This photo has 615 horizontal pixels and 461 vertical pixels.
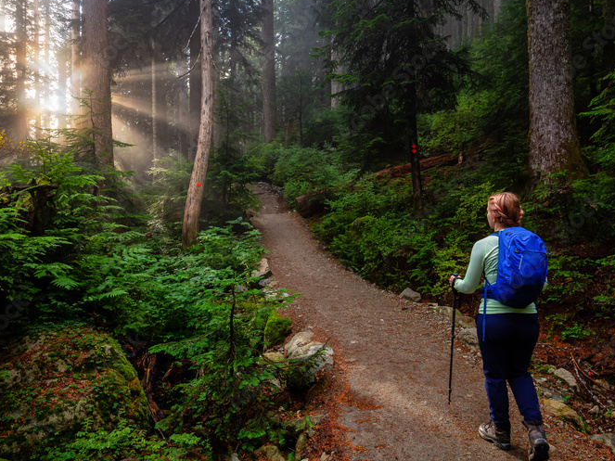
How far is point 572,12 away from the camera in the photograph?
1076cm

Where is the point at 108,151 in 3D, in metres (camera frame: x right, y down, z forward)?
(-6.51, -2.57, 11.97)

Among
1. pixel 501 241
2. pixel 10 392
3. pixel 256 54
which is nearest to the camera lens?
pixel 501 241

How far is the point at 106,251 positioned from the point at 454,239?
6.53 metres

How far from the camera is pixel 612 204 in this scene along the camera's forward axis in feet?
18.0

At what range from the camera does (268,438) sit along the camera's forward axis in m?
3.65

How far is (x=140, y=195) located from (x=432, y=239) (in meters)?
10.5

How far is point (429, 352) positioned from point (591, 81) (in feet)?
27.3

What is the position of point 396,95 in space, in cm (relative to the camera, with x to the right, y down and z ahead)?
(242, -358, 920)

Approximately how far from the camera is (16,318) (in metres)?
4.01

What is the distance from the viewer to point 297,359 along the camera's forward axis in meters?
4.36

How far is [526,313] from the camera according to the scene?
8.93 feet

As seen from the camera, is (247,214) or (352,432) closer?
(352,432)

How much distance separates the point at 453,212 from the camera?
27.7 ft

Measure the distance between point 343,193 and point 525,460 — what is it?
1113 cm

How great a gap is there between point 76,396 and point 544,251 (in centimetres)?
443

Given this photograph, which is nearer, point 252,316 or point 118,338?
point 252,316

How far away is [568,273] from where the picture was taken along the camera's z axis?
209 inches

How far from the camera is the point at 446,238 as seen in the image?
7.41 m

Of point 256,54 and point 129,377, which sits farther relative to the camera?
point 256,54

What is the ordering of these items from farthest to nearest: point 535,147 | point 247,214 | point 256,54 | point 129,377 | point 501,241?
1. point 256,54
2. point 247,214
3. point 535,147
4. point 129,377
5. point 501,241

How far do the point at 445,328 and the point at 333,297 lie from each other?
258 cm

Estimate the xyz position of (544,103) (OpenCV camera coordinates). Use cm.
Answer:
(508, -270, 719)
